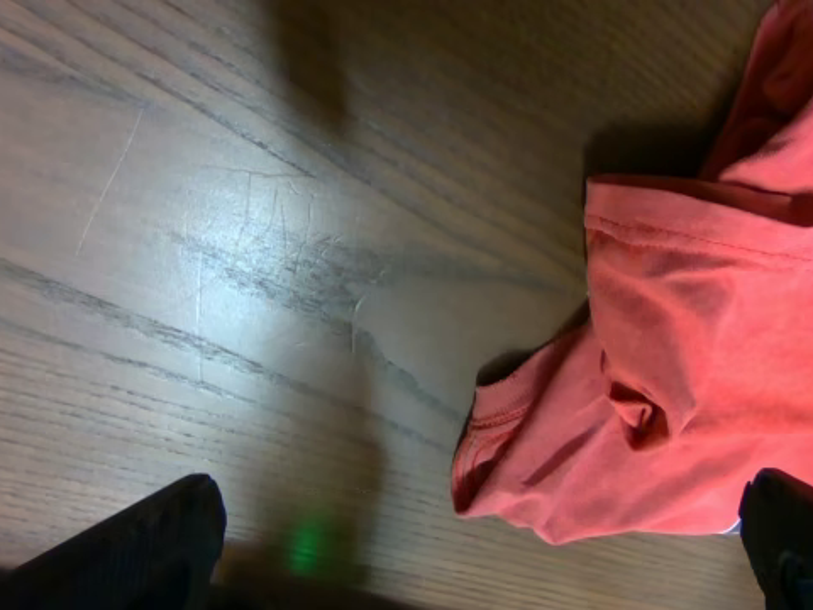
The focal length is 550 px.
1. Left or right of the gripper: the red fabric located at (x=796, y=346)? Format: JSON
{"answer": "right"}
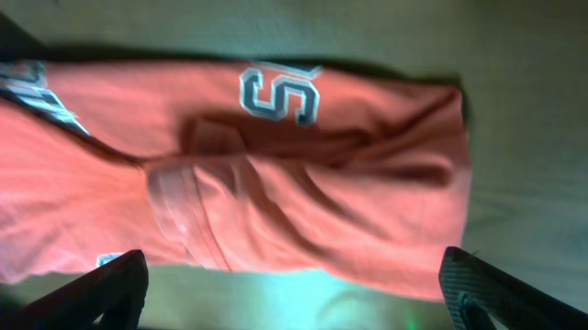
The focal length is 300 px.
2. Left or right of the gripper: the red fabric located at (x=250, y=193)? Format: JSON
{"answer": "left"}
